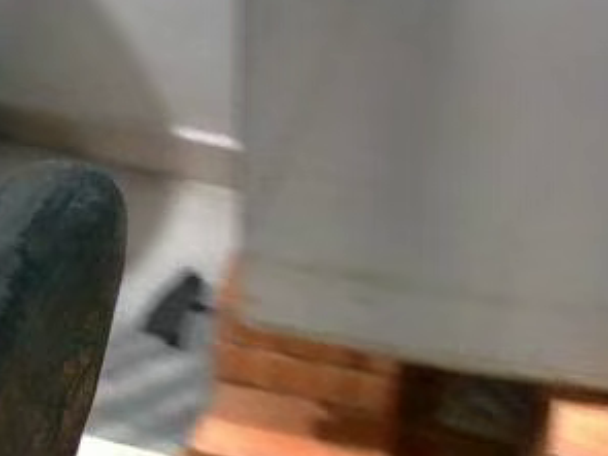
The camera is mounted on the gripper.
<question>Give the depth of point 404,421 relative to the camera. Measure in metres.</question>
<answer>0.975 m.</answer>
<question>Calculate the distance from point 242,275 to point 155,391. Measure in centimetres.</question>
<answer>31.7 cm.</answer>
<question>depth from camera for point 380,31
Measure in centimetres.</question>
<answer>59.0 cm.</answer>
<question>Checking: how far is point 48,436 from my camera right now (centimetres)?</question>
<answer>8.1 cm.</answer>
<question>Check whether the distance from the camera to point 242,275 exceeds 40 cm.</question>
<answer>Yes.</answer>
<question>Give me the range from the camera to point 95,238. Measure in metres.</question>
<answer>0.090 m.</answer>
